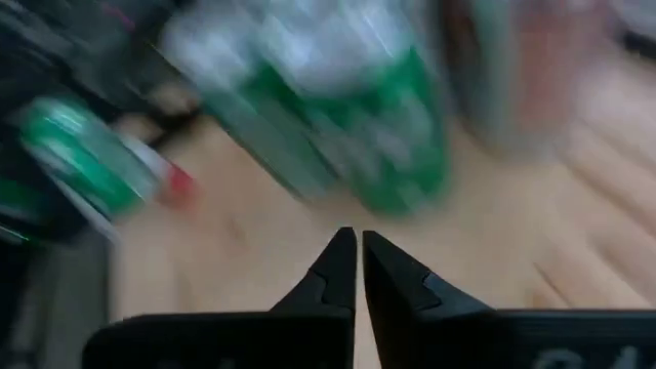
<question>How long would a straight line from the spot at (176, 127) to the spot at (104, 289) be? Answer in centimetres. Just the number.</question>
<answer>30</answer>
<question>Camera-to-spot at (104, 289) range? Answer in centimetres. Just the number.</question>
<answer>51</answer>
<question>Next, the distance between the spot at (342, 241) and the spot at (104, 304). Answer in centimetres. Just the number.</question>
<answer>56</answer>
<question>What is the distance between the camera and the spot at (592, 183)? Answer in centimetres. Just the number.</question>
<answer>31</answer>
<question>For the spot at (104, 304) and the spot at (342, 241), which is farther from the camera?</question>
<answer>spot at (104, 304)</answer>
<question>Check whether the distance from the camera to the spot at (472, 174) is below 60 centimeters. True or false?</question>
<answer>true</answer>
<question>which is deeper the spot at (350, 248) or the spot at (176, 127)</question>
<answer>spot at (176, 127)</answer>
